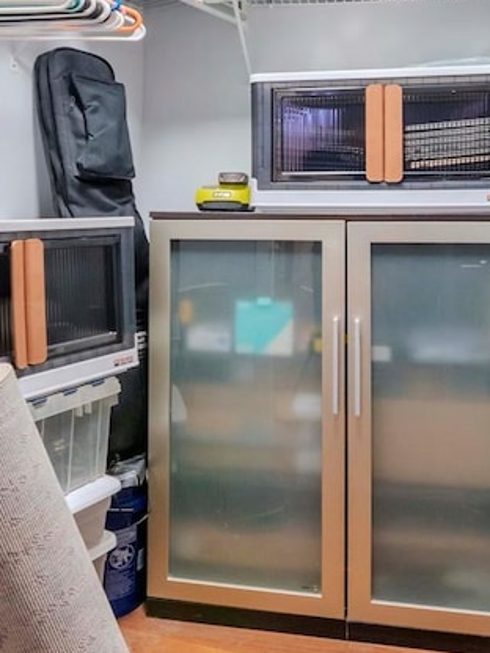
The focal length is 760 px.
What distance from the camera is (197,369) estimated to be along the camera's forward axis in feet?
7.51

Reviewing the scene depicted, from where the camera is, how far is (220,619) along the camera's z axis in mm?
2279

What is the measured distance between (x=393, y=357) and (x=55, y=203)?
1.06 metres

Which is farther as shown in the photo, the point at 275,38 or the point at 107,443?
the point at 275,38

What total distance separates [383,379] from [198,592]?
79cm

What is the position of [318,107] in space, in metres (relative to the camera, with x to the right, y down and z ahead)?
(0.21, -0.63, 2.11)

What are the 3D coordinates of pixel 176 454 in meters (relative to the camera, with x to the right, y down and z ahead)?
(-0.20, 0.36, 2.32)

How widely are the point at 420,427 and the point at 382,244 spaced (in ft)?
1.68

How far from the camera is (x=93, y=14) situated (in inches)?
56.5

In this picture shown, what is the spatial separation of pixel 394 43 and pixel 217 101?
0.63 metres

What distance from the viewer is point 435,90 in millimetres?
2013

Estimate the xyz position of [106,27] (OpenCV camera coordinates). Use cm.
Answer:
(-29, -63, 151)

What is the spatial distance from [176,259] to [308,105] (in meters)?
0.59

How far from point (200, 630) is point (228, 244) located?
106 cm

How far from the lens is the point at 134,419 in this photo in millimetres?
2354

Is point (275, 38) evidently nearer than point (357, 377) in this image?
No

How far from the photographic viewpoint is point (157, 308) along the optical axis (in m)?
2.23

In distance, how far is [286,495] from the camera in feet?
7.39

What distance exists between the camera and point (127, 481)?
223cm

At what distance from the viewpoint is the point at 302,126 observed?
2.13m
